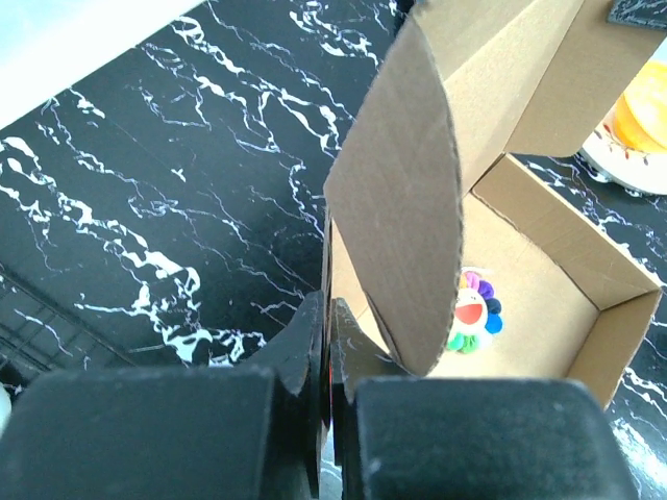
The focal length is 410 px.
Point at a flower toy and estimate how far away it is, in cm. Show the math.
Position in the image: (477, 322)
Opposite edges: (471, 352), (486, 281)
Size in pixels = √((486 - 471)² + (352 - 281)²) = 73 px
Physical size ≈ 6.5 cm
Distance = focal length × physical size / size in pixels = 410 × 6.5 / 73 = 36.5 cm
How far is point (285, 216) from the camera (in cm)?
36.6
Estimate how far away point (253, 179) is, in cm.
37.2
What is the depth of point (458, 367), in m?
0.349
